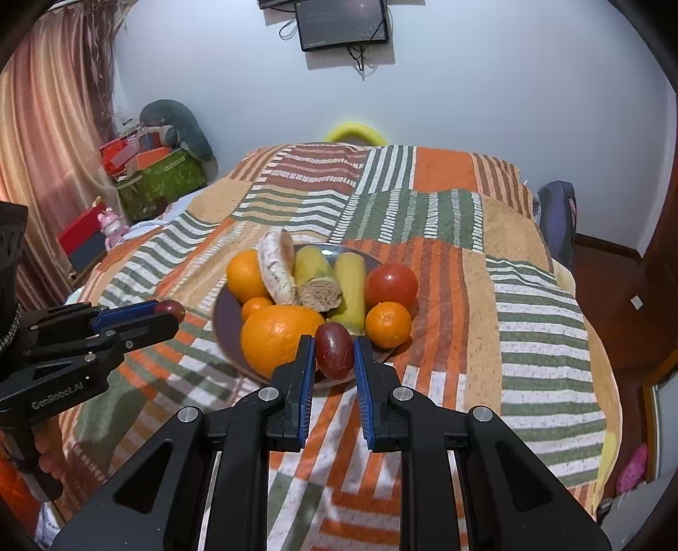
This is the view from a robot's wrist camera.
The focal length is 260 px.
<question>Distance of the surface at (346, 386) from the lens?</question>
<answer>20.1 cm</answer>
<question>What's the depth of the surface at (466, 192) in this frame?</question>
<answer>35.7 cm</answer>
<question>Please tell me whether the surface at (207, 236) or the surface at (420, 342) is farther from the camera.</question>
<answer>the surface at (207, 236)</answer>
<question>If I'm looking through this camera, how far away is the surface at (328, 131)?</question>
<answer>117.4 cm</answer>
